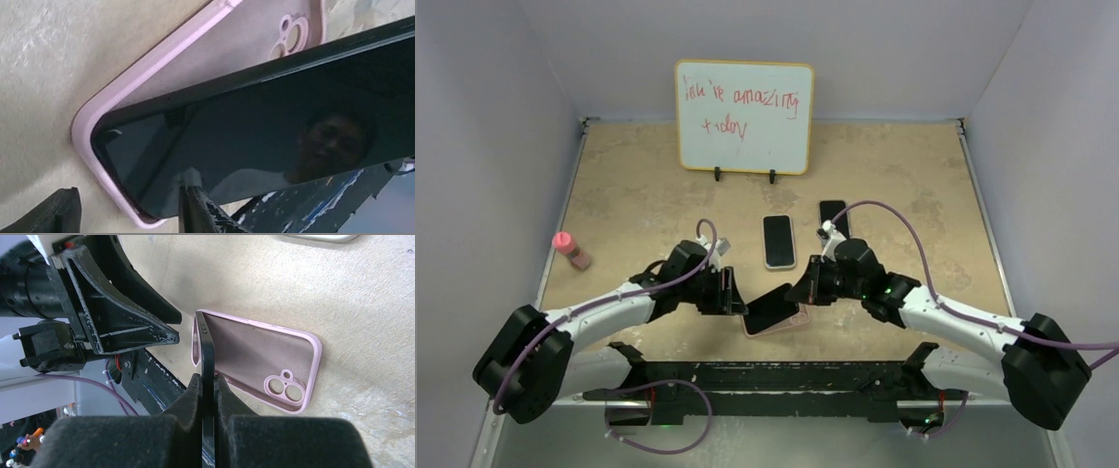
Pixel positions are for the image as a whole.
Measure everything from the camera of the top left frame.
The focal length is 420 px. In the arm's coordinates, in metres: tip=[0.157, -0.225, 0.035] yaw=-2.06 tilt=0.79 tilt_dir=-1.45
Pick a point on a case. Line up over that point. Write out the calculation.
Case: pixel (201, 44)
Where the gripper would land: (100, 173)
Gap right in the picture ≈ 0.058 m
Gap up in the picture ≈ 0.041 m
Picture right, in the arm's axes = (cos(yaw), sin(yaw)) = (cos(-2.06), sin(-2.06)) = (-0.470, -0.883)
Picture up, in the arm's axes = (-sin(yaw), cos(yaw)) = (0.883, -0.470)
Move = gap right * picture right + gap up * picture up = 0.058 * (-0.470, -0.883) + 0.041 * (0.883, -0.470) = (0.009, -0.070) m
Target = tip + move = (0.157, -0.225) + (0.009, -0.070) = (0.166, -0.295) m
Distance to move = sqrt(0.009^2 + (-0.070)^2) = 0.071 m
Already lined up (within 0.02 m)? 0.071 >= 0.02, so no
